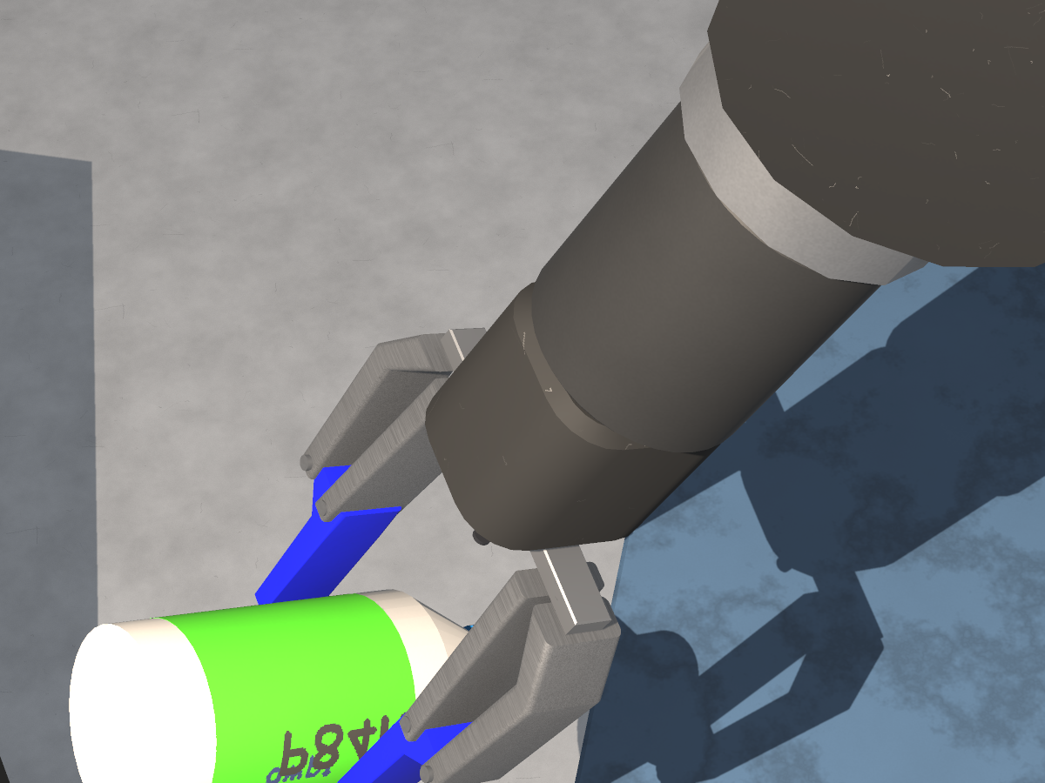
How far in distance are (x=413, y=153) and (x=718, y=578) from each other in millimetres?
1501

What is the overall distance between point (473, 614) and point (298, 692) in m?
1.468

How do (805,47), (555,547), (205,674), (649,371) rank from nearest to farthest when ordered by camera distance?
(805,47)
(649,371)
(555,547)
(205,674)

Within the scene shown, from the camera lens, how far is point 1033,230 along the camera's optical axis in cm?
47.9

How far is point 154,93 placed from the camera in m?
2.555

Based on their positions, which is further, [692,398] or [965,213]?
[692,398]

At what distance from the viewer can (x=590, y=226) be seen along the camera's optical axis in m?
0.562

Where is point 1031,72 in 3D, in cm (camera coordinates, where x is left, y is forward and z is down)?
(-9.3, 44.9, -5.8)

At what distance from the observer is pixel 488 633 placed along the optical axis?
2.056 feet

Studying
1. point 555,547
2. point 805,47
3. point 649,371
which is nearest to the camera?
point 805,47

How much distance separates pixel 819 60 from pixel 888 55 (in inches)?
0.59

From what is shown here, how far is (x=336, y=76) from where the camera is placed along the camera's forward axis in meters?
2.566

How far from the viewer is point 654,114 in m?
2.523

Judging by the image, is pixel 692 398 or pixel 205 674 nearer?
pixel 692 398

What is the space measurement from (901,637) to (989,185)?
569mm

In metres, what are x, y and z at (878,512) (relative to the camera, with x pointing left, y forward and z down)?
(-0.154, 1.061, 0.053)

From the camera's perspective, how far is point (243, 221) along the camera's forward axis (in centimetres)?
244.0

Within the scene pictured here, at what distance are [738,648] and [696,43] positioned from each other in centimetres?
164.1

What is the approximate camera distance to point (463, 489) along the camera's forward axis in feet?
1.982

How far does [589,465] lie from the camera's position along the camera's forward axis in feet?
1.903

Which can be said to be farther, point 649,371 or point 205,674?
point 205,674

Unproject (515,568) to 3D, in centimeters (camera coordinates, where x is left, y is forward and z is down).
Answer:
(0.7, 217.4, 15.7)
